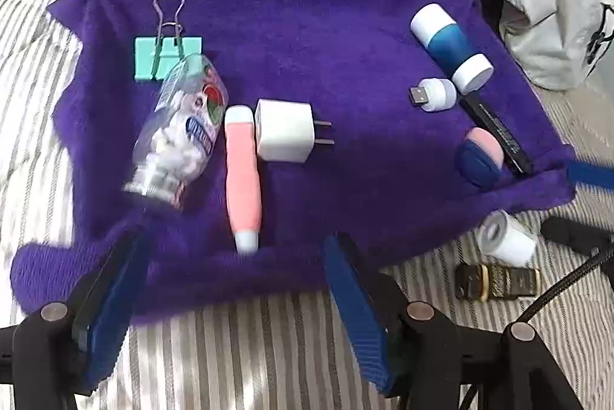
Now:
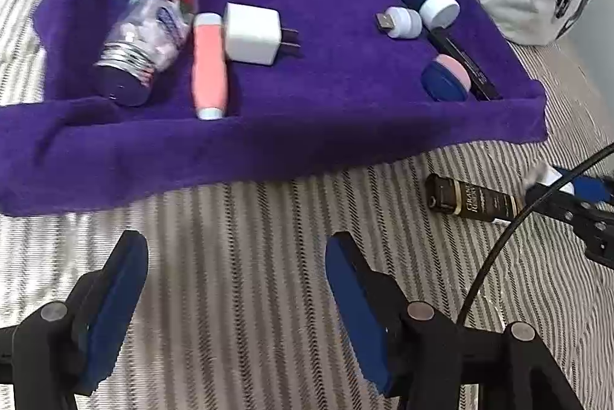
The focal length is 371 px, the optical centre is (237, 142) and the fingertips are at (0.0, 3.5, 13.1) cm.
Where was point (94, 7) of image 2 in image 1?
[117, 106]
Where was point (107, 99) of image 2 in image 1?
[139, 221]
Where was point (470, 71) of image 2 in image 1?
[503, 140]
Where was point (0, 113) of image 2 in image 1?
[35, 252]
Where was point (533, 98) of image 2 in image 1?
[563, 166]
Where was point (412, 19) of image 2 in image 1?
[446, 91]
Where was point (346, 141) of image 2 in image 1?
[381, 247]
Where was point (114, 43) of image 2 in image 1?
[142, 161]
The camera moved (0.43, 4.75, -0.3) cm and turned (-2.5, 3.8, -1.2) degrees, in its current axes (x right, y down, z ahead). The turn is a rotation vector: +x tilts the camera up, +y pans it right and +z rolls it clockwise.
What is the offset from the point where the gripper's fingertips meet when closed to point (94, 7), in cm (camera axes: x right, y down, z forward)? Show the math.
Same point in image 1: (117, 106)
Lens distortion: too large to triangulate
Depth ≈ 19.5 cm
Right of the camera ≈ -8.3 cm
Down from the camera ≈ -7.9 cm
Offset = (right, down, depth) − fingertips = (-8.3, -7.9, 19.5) − (0.0, 3.5, 13.1) = (-8.3, -11.4, 6.4) cm
Between the fingers? no
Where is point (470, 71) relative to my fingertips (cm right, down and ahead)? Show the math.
Same point in image 1: (503, 140)
Lens distortion: too large to triangulate
Depth ≈ 24.2 cm
Right of the camera ≈ 18.1 cm
Down from the camera ≈ -5.6 cm
Offset = (right, down, depth) − fingertips = (18.1, -5.6, 24.2) − (0.0, 3.5, 13.1) = (18.1, -9.1, 11.1) cm
Between the fingers? no
